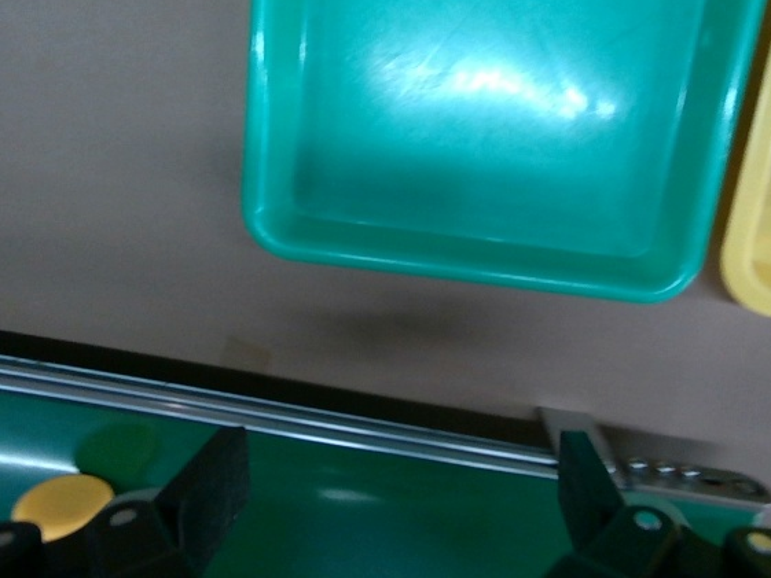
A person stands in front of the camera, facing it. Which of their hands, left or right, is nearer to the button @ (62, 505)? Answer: Right.
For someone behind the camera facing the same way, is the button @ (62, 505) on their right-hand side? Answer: No.
